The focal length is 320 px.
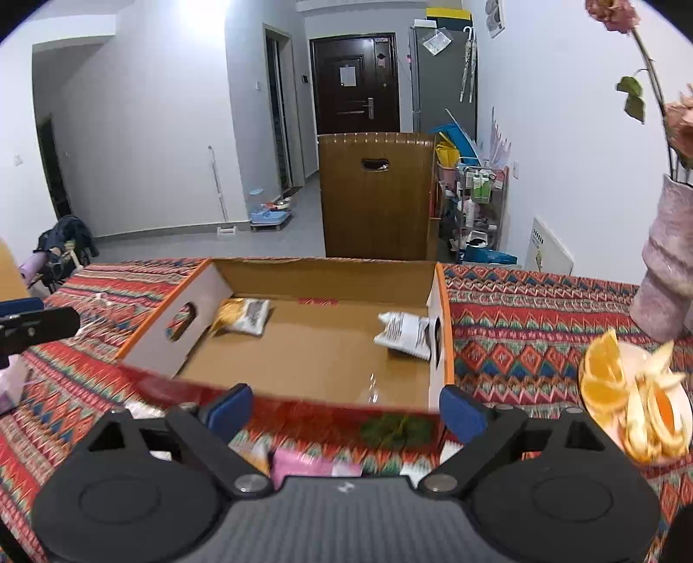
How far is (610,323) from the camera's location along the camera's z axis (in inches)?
13.97

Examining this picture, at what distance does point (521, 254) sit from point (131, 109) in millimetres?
3371

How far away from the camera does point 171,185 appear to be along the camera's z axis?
2.516 meters

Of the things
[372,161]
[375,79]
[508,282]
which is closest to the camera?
[508,282]

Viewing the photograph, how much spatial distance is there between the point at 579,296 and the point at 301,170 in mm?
3839

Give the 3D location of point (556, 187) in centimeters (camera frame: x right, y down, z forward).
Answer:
(75.7, -45.6, 93.2)

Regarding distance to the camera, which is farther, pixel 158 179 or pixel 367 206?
pixel 158 179

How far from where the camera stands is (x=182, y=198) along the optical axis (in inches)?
101.62

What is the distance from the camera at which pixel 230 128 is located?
7.061 feet

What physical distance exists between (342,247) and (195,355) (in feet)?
2.625

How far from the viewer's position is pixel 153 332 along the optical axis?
316mm

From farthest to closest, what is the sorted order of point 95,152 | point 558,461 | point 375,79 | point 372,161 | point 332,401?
point 375,79
point 95,152
point 372,161
point 332,401
point 558,461

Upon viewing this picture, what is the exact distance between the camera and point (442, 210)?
2.075 meters

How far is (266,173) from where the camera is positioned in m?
2.859

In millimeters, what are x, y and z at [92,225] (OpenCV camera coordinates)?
(-3159, -1076, 2953)

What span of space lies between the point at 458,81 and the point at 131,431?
2.867 meters

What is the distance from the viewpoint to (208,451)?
0.211ft

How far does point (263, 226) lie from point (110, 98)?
2227mm

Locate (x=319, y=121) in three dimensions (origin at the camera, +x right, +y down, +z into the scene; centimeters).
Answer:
(-39.8, -262.6, 387.4)

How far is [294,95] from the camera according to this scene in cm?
319.8

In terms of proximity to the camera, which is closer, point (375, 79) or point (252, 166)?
point (252, 166)

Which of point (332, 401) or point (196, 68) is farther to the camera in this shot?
point (196, 68)

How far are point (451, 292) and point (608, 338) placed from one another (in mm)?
228
